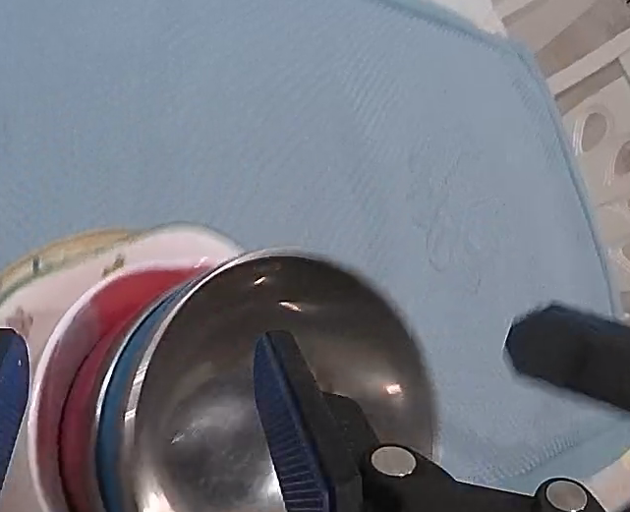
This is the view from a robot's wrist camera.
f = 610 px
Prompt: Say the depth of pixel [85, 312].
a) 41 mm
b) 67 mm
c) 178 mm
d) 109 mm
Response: c)

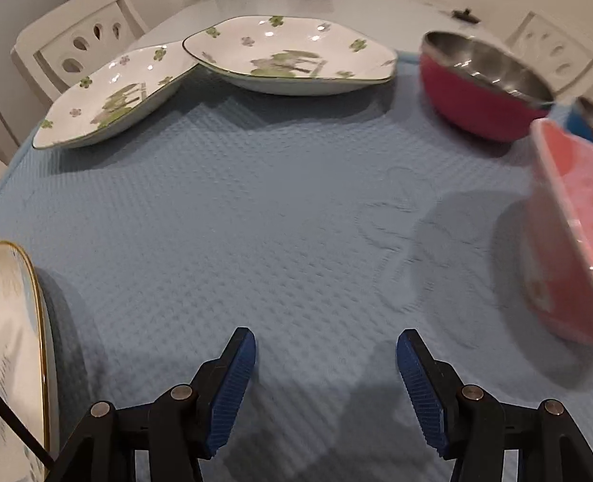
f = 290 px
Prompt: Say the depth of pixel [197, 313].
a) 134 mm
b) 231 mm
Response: a)

